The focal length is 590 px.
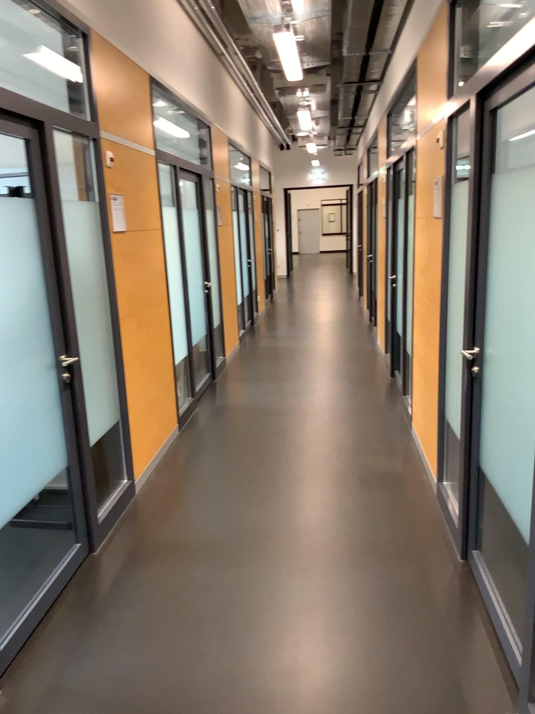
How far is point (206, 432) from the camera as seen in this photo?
4605 mm

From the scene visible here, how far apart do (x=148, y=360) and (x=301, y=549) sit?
1.74 m

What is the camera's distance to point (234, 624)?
2387mm

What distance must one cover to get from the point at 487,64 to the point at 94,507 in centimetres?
271

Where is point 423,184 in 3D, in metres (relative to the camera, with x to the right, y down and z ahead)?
(0.87, -0.91, 3.26)

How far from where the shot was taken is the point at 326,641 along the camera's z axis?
2.27 metres

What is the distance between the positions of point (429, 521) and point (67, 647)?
1850 mm

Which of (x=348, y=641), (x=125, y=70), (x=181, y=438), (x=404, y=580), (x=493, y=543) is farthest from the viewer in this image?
(x=181, y=438)

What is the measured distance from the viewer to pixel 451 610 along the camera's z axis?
242cm

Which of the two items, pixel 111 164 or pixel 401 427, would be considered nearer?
pixel 111 164

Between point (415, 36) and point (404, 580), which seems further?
point (415, 36)

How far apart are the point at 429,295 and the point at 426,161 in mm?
731

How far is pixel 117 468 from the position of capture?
3.49 meters

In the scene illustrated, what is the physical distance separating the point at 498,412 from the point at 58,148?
2.30m

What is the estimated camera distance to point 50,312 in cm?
265

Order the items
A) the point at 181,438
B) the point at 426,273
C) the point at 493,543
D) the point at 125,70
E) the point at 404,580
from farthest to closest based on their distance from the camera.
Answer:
the point at 181,438 > the point at 125,70 > the point at 426,273 > the point at 493,543 > the point at 404,580

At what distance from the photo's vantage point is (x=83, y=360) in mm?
3172

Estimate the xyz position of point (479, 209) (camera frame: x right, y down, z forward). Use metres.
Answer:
(0.86, -0.56, 2.38)

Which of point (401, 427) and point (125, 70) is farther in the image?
point (401, 427)

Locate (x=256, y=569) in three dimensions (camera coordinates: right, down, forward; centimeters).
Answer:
(-5, 103, 277)

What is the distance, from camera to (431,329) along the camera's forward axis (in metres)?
3.27

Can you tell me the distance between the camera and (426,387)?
11.1 ft

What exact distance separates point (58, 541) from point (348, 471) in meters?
1.77
